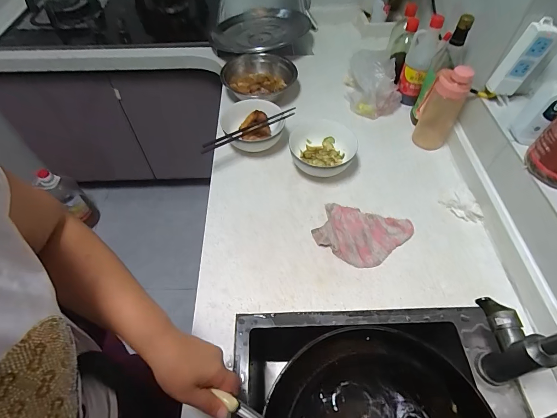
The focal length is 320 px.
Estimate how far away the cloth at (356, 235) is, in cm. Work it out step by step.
Opposite edges: (313, 229), (397, 247)
True size ≈ 16.8 cm
Size in pixels = √((397 − 313)² + (247 − 229)²) = 86 px
Depth = focal length × true size ÷ size in pixels = 320 × 16.8 ÷ 86 = 62.5 cm
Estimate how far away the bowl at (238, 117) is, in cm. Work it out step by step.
Opposite edges: (219, 124), (285, 124)
True size ≈ 15.7 cm
Size in pixels = 285 − 219 = 66 px
Depth = focal length × true size ÷ size in pixels = 320 × 15.7 ÷ 66 = 76.1 cm
